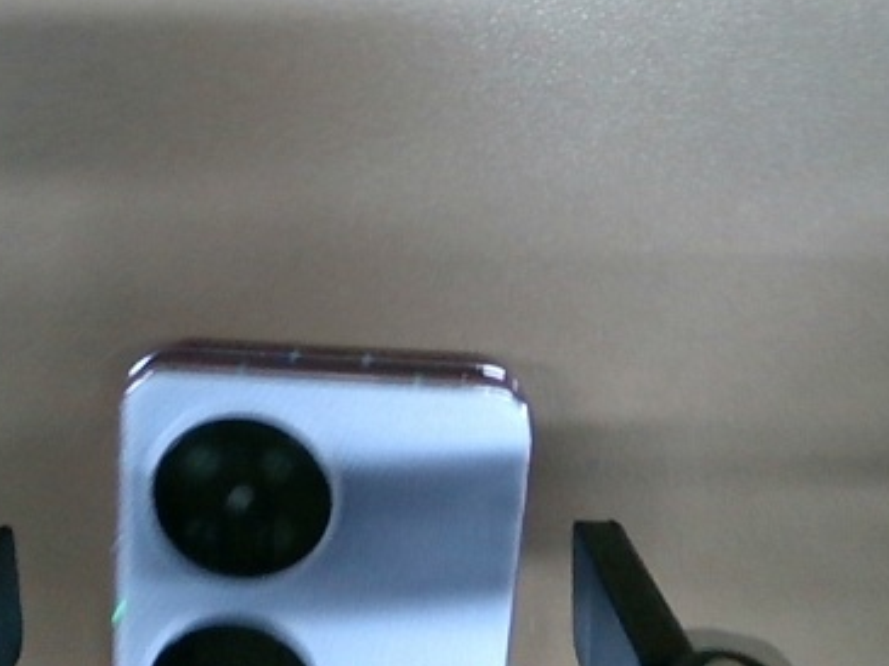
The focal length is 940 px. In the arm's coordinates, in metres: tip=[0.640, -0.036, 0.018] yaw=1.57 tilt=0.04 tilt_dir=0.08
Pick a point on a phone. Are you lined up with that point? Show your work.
Phone: pixel (321, 548)
Where the gripper would land: (298, 518)
Offset right in the picture: about 0.004 m
Offset up in the picture: about -0.006 m
Picture right, in the arm's axes = (cos(yaw), sin(yaw)) = (cos(1.57), sin(1.57)) = (0.001, 1.000)
Picture up, in the arm's axes = (-sin(yaw), cos(yaw)) = (-1.000, 0.001)
Move = offset right * picture right + offset up * picture up = 0.004 * (0.001, 1.000) + (-0.006) * (-1.000, 0.001) = (0.006, 0.004) m
Goal = tip + move = (0.640, -0.036) + (0.006, 0.004) = (0.646, -0.032) m
Distance to move = sqrt(0.006^2 + 0.004^2) = 0.007 m
Lined up (within 0.02 m)? 0.007 < 0.02, so yes
